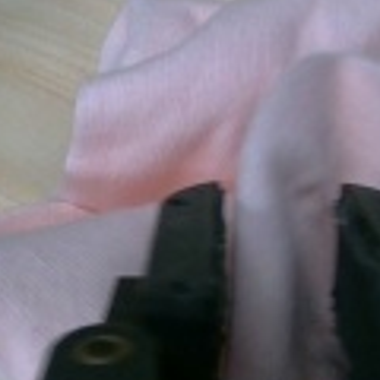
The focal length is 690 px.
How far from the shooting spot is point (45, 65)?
0.585 ft

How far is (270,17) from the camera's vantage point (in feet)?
0.482

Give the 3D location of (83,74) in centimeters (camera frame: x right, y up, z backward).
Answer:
(-2.7, 2.9, -17.6)

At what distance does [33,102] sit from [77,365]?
0.119 metres

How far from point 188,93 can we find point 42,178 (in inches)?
1.92

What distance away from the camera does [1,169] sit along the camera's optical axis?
179 mm

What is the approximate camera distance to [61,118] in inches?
6.95

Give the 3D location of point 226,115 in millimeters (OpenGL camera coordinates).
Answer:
(8, 16, -153)

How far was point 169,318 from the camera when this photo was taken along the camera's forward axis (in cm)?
7.7

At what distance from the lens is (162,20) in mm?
166

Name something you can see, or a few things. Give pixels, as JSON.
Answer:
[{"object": "pink cloth", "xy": [312, 87]}]

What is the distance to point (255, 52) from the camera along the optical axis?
148mm

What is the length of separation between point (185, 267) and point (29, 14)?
11.7 cm

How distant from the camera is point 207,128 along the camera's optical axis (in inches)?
6.06

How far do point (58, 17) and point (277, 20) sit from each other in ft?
0.202
